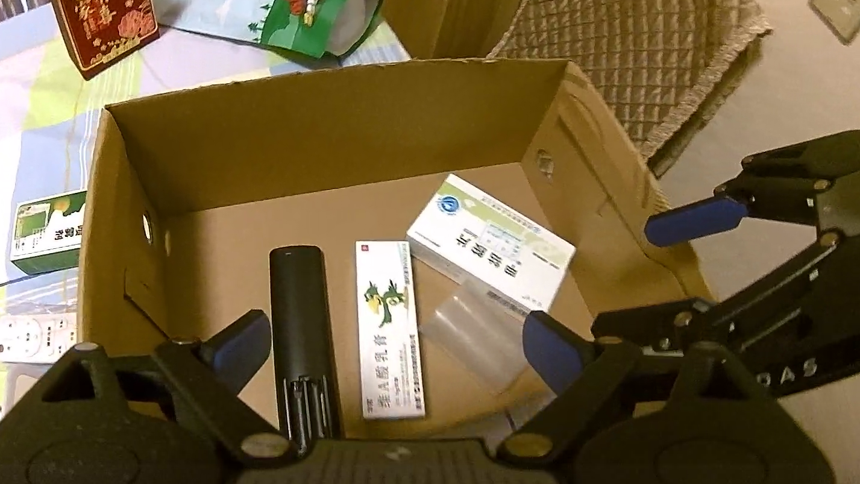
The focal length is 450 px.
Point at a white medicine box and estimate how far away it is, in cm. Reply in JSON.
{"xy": [490, 245], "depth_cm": 33.1}
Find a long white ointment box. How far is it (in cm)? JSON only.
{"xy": [390, 330], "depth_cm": 28.3}
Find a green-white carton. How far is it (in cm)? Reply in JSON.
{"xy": [50, 233], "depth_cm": 27.5}
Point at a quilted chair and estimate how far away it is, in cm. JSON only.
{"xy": [642, 3], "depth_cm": 57.4}
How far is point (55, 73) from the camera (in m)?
0.396
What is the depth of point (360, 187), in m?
0.373
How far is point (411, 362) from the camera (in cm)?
27.3
